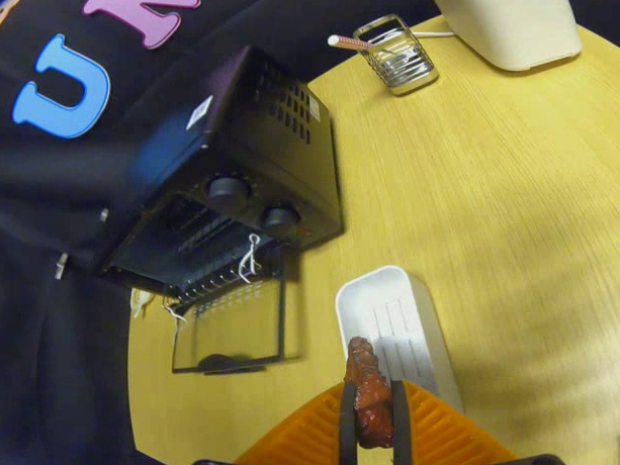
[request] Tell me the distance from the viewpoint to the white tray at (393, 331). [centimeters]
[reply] roughly 26.4 cm
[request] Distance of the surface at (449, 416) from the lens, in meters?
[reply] roughly 0.093 m
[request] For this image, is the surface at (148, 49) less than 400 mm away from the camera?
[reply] nope
